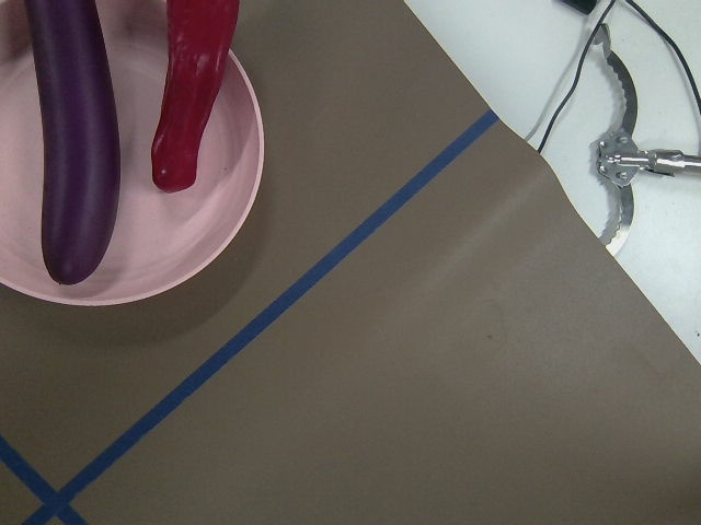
- the chili at [192, 86] distance from viewpoint (cm): 30.1
- the spot at pixel [577, 82] depth estimate (cm): 50.8
- measured depth of the eggplant at [73, 143] (cm): 28.7
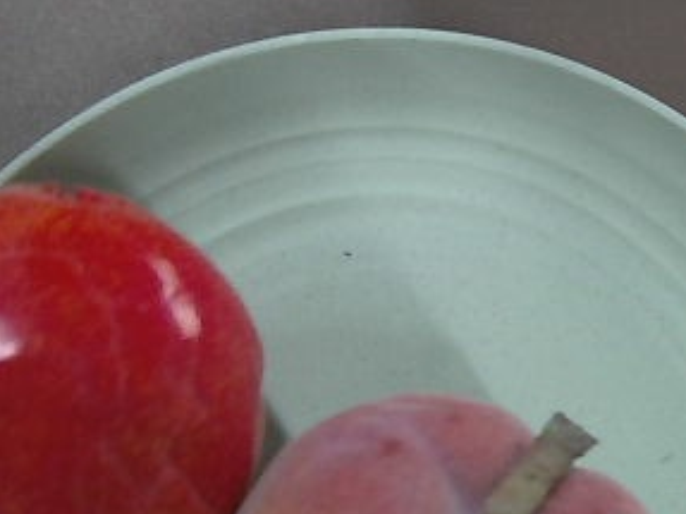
- the pomegranate at [25, 410] distance from viewpoint (cm): 17.7
- the spot at pixel [498, 20] depth estimate (cm): 27.7
- measured depth of the spot at pixel [352, 419] (cm): 18.5
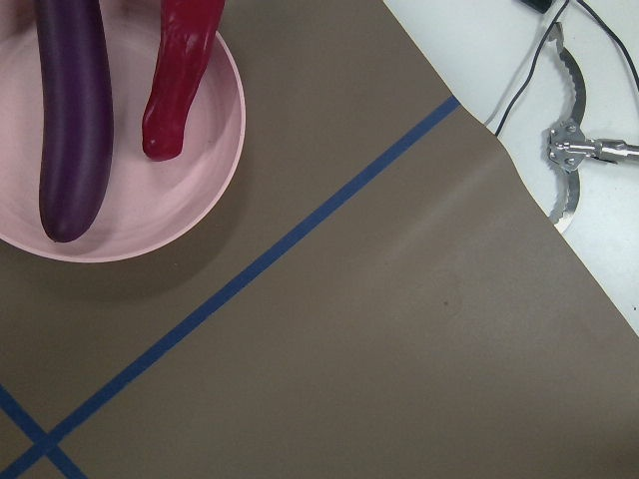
- the chili at [180, 69] distance from viewpoint (cm): 30.0
- the pink plate at [215, 190] depth estimate (cm): 32.2
- measured depth of the spot at pixel [278, 352] (cm): 35.1
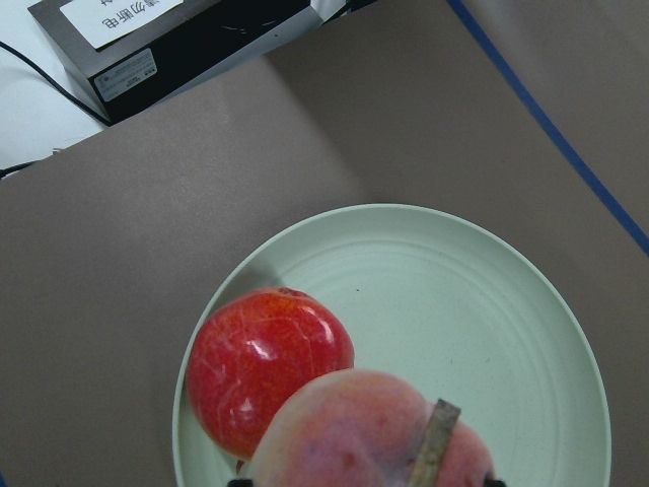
- the pomegranate at [265, 365] distance from viewpoint (cm): 19.6
- the spot at pixel [452, 33] depth estimate (cm): 35.6
- measured depth of the mint green plate at [477, 316] (cm): 28.1
